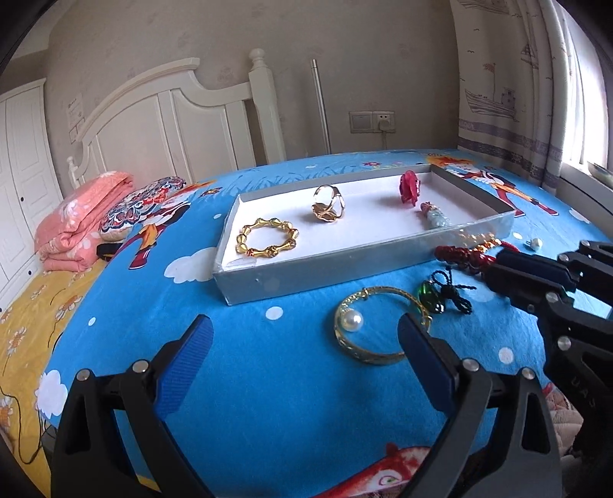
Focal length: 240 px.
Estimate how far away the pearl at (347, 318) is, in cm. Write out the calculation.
Physical size ≈ 1.6 cm
Endpoints: (340, 315), (362, 326)
Size in pixels = sqrt((362 - 340)^2 + (326 - 315)^2) = 25 px
Depth = focal length * physical size / size in pixels = 240 * 1.6 / 25 = 15.4 cm
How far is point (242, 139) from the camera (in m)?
0.831
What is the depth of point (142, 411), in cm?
4.4
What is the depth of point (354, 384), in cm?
11.2
